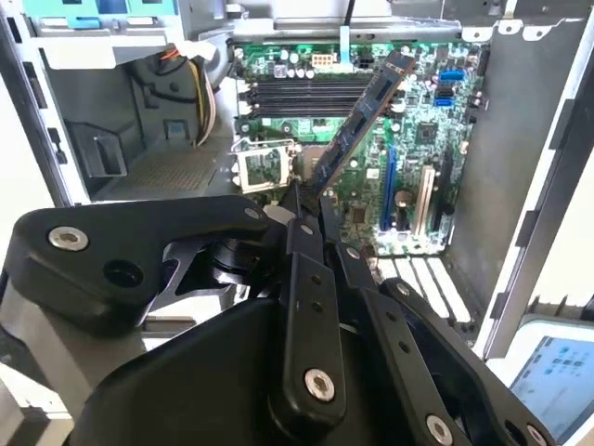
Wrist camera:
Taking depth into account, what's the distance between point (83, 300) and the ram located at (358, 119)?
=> It's about 12.0 cm.
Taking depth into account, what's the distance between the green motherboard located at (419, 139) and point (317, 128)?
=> It's about 10.9 cm.
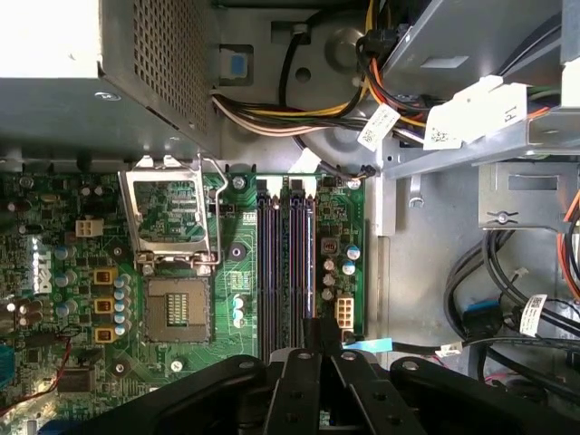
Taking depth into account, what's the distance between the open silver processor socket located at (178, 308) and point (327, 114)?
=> It's about 15.3 cm.
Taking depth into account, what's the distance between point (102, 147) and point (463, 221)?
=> It's about 22.6 cm.
